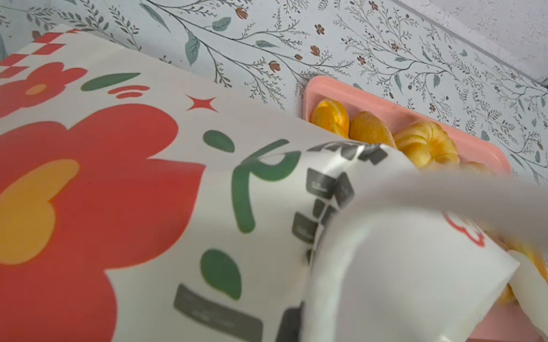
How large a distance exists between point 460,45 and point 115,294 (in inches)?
28.48

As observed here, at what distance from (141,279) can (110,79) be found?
0.457 feet

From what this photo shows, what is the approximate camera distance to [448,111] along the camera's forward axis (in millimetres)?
588

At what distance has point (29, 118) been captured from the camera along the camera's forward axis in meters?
0.208

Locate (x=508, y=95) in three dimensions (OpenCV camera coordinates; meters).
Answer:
(0.458, -0.138, 0.705)

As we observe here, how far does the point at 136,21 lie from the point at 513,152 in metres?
0.617

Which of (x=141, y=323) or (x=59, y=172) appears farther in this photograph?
(x=59, y=172)

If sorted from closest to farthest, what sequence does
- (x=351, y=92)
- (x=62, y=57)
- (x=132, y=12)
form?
1. (x=62, y=57)
2. (x=132, y=12)
3. (x=351, y=92)

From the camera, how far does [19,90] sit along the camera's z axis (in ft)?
0.766

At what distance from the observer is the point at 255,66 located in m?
0.439

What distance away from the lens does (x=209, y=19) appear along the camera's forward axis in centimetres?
43.1

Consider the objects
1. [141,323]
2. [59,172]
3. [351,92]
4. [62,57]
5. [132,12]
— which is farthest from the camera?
[351,92]

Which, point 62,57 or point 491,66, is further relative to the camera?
point 491,66

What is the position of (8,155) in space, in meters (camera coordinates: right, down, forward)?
(-0.119, -0.008, 0.188)

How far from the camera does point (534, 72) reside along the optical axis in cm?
81.4

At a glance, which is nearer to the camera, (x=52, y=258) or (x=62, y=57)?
(x=52, y=258)

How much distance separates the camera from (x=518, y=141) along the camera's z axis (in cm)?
65.8

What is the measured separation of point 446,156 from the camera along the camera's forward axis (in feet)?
1.539

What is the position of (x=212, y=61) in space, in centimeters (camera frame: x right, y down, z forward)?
(-6.6, -11.2, 41.5)

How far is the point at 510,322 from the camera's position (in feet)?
1.604

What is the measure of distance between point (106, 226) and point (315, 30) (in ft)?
1.398

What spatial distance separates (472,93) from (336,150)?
608 mm

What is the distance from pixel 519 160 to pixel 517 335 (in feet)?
0.925
